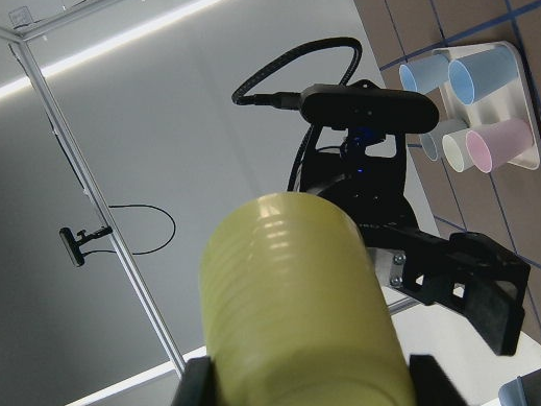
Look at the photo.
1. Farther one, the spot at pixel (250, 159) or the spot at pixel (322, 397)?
Of the spot at pixel (250, 159) and the spot at pixel (322, 397), the camera is farther from the spot at pixel (250, 159).
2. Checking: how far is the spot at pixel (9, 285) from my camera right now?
The depth of the spot at pixel (9, 285) is 2.39 metres.
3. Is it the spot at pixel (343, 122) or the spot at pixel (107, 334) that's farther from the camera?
Comparing the spot at pixel (107, 334) and the spot at pixel (343, 122), the more distant object is the spot at pixel (107, 334).
